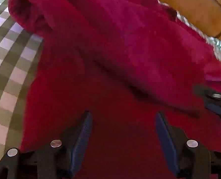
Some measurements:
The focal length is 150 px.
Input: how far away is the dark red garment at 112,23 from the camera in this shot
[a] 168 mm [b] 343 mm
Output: a
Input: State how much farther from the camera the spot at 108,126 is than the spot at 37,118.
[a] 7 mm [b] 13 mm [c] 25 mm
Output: c
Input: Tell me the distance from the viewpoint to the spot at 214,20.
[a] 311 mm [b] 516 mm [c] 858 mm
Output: b
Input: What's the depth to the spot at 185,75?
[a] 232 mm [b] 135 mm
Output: a
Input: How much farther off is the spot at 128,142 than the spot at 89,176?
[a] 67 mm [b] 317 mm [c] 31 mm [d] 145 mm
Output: c
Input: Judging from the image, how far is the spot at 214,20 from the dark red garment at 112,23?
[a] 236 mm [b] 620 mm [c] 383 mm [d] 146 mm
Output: b
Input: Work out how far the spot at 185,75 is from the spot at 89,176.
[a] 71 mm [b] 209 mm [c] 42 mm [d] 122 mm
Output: b
